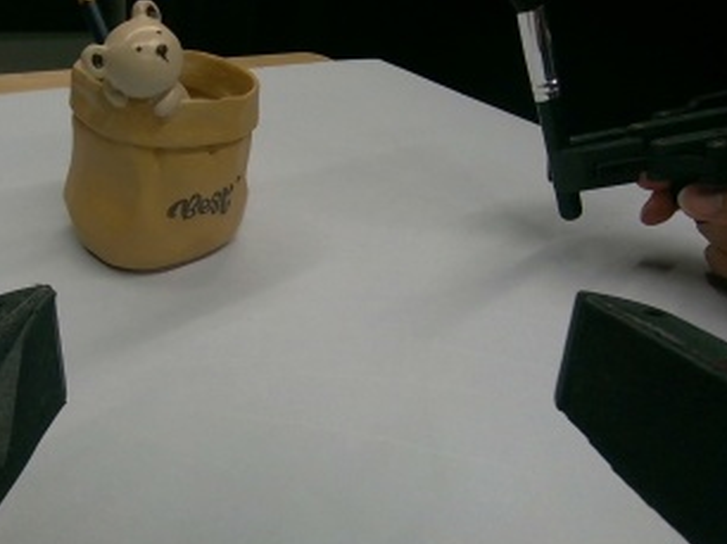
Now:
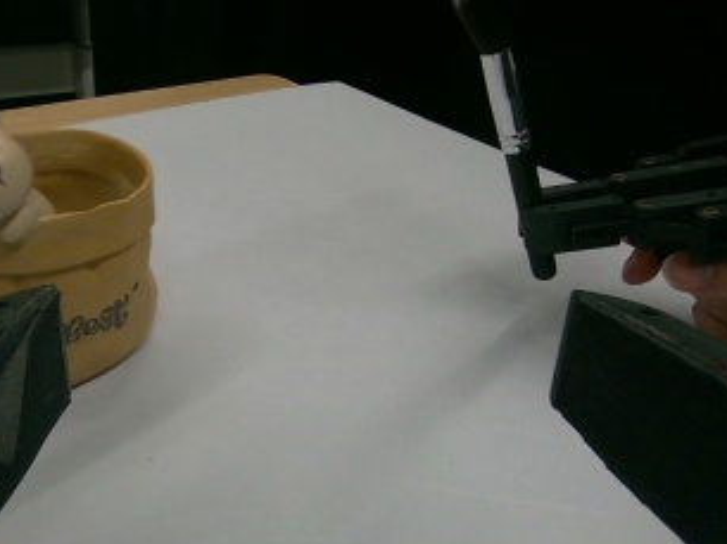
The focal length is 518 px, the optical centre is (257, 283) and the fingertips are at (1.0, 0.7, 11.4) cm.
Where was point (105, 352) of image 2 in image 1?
[210, 235]
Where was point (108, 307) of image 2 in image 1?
[218, 192]
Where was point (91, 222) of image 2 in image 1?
[217, 110]
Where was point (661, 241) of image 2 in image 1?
[676, 172]
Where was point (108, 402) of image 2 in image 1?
[201, 281]
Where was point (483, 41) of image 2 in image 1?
[519, 0]
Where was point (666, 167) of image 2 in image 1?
[679, 116]
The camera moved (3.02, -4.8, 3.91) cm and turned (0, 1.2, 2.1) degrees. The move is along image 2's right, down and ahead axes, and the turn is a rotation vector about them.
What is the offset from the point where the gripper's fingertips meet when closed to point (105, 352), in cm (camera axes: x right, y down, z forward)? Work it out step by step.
Match in image 1: (210, 235)
Lens distortion: small
With the camera's turn undone = (210, 235) rotated by (0, -1.2, -2.1) degrees = (197, 237)
Parallax in y = 237 - 352 = -115 px
Pixels from centre = 237 - 283 = -46 px
Depth = (focal length * move down - pixels from centre * move ahead) / parallax = (518 * (-4.8) - (-46) * 3.91) / (-115) = (-2486.4 - (-179.86)) / (-115) = -2306.54 / (-115) = 20.1 cm
Right of the camera = (x - centre x) * depth / focal length = (105 - 257) * 20.1 / 518 = -5.9 cm
Down from the camera = (y - centre y) * depth / focal length = (352 - 283) * 20.1 / 518 = 2.7 cm
From the fingertips = (right, down, depth) - fingertips = (-5.9, 2.7, 20.1) - (1.0, 0.7, 11.4) = (-6.9, 2.0, 8.7) cm
Is that point where the fingertips would close? no
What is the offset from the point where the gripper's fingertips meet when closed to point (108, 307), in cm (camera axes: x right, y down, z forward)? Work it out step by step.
Match in image 1: (218, 192)
Lens distortion: small
With the camera's turn undone = (218, 192) rotated by (0, -1.2, -2.1) degrees = (204, 194)
Parallax in y = 194 - 307 = -113 px
Pixels from centre = 194 - 283 = -89 px
Depth = (focal length * move down - pixels from centre * move ahead) / parallax = (518 * (-4.8) - (-89) * 3.91) / (-113) = (-2486.4 - (-347.99)) / (-113) = -2138.41 / (-113) = 18.9 cm
Right of the camera = (x - centre x) * depth / focal length = (108 - 257) * 18.9 / 518 = -5.4 cm
Down from the camera = (y - centre y) * depth / focal length = (307 - 283) * 18.9 / 518 = 0.9 cm
From the fingertips = (right, down, depth) - fingertips = (-5.4, 0.9, 18.9) - (1.0, 0.7, 11.4) = (-6.4, 0.2, 7.5) cm
Is that point where the fingertips would close? no
